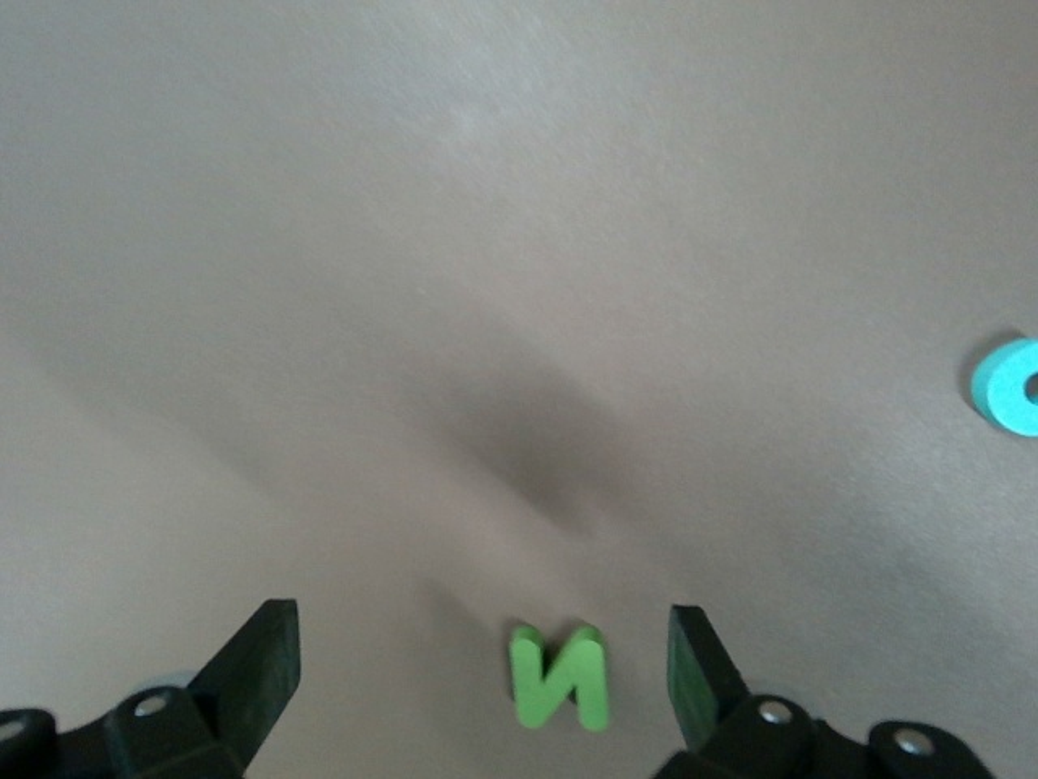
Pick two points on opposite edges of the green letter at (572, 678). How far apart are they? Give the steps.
Actual span ~ 3.0 cm
Endpoints: (513, 678), (605, 678)
Span in the image = 605 - 513 = 92 px
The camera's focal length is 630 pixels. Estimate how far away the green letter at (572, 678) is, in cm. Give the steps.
Depth = focal length * actual span / span in the image = 630 * 3.0 / 92 = 20.5 cm
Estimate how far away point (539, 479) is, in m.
0.200
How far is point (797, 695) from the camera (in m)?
0.199
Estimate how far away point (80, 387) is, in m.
0.219
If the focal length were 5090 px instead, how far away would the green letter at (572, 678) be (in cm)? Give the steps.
Depth = focal length * actual span / span in the image = 5090 * 3.0 / 92 = 166.0 cm
